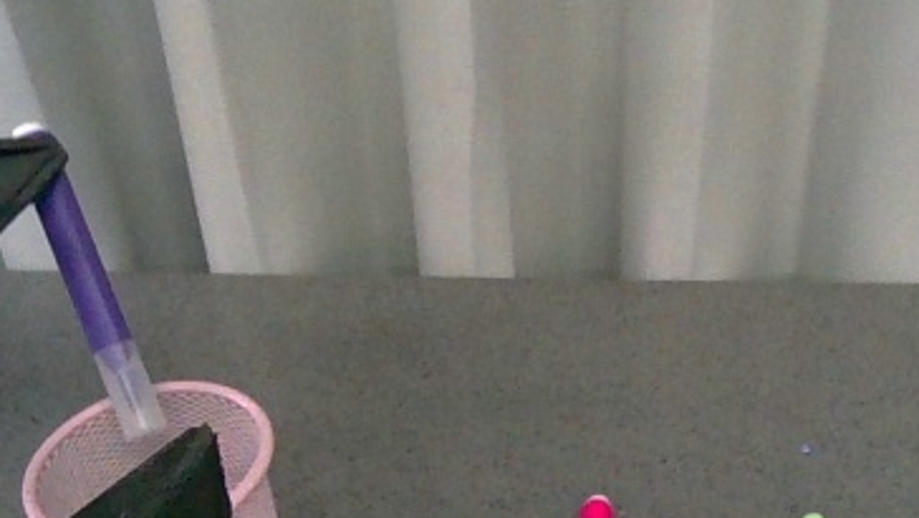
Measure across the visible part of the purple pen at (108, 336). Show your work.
Physical size ≈ 9.5 cm
Endpoints: (49, 184), (147, 434)
Apparent size = √((147 − 49)² + (434 − 184)²) = 269 px
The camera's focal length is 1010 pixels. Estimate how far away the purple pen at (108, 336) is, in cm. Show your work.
Distance = focal length × physical size ÷ apparent size = 1010 × 9.5 ÷ 269 = 35.7 cm
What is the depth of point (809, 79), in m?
0.64
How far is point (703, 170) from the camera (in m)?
0.63
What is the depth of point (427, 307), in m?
0.63
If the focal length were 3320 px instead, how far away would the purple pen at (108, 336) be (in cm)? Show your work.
Distance = focal length × physical size ÷ apparent size = 3320 × 9.5 ÷ 269 = 117.2 cm
